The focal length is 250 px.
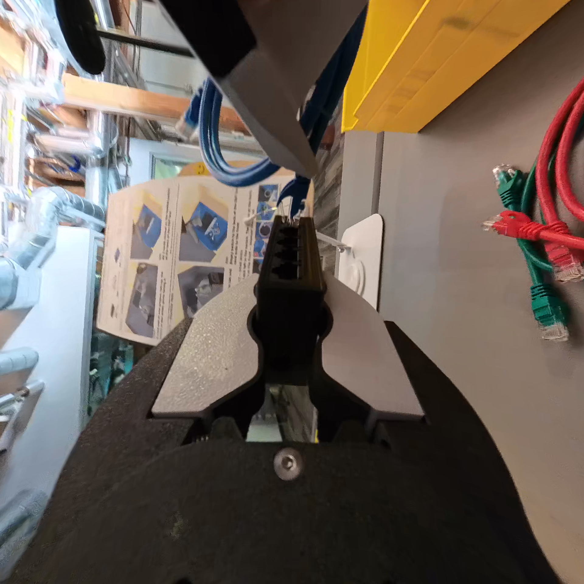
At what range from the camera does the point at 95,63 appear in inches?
57.98

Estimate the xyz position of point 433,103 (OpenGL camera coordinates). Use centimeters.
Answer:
(15.8, 21.0, -27.3)

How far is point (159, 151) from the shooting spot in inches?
144.61

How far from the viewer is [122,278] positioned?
455mm

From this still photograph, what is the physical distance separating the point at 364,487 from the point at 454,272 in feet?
0.881

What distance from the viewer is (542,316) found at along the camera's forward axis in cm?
16.8

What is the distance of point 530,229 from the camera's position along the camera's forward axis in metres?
0.162

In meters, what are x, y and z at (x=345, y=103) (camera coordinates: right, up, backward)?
(0.070, 0.244, -0.317)

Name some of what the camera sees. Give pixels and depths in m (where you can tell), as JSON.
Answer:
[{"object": "green cord", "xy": [537, 268]}, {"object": "red cord", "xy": [562, 177]}, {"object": "black switch", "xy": [290, 252], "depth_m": 0.104}, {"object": "grey table", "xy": [505, 401], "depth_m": 0.200}]

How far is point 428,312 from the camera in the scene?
0.287 metres

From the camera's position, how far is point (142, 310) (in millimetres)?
426

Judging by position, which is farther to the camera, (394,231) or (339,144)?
(339,144)

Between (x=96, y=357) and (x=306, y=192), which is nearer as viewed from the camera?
(x=306, y=192)

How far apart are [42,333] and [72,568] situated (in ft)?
10.687

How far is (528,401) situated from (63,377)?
10.806 ft

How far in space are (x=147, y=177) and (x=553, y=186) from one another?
4504 mm

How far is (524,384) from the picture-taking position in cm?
18.7

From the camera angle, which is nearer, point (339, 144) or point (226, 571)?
point (226, 571)
